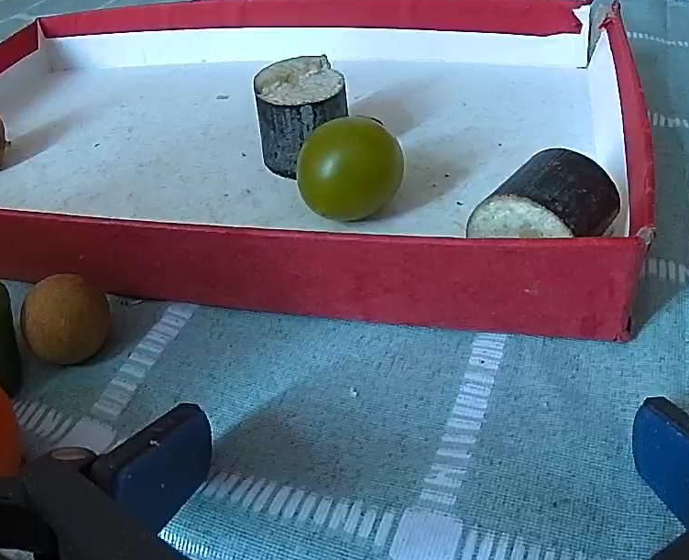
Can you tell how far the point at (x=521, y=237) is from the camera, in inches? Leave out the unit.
6.7
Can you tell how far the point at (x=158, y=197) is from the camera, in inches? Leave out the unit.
9.9
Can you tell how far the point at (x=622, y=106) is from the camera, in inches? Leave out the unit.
8.9
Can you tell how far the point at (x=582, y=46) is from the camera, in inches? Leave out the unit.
11.7
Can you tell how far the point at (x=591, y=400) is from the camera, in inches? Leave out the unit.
6.3
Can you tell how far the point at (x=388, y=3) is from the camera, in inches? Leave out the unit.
12.4
